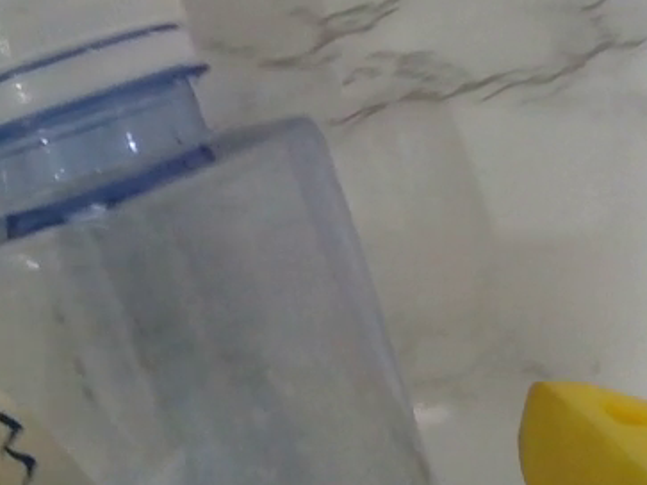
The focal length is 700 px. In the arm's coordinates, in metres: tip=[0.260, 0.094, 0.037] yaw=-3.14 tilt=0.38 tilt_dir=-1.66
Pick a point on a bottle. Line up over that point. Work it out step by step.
Bottle: at (154, 352)
Where the gripper would land: (246, 415)
Gap right in the picture ≈ -0.010 m
Gap up in the picture ≈ 0.016 m
Picture right, in the arm's axes = (cos(yaw), sin(yaw)) = (cos(-3.14), sin(-3.14)) = (-1.000, -0.002)
Picture up, in the arm's axes = (-sin(yaw), cos(yaw)) = (0.002, -1.000)
Move = gap right · picture right + gap up · picture up = -0.010 · (-1.000, -0.002) + 0.016 · (0.002, -1.000) = (0.010, -0.016) m
New position = tip + move = (0.260, 0.094) + (0.010, -0.016) = (0.270, 0.078) m
Length of the move = √(0.010² + (-0.016)²) = 0.019 m
Lined up before the move (within 0.02 m)? 0.019 < 0.02, so yes
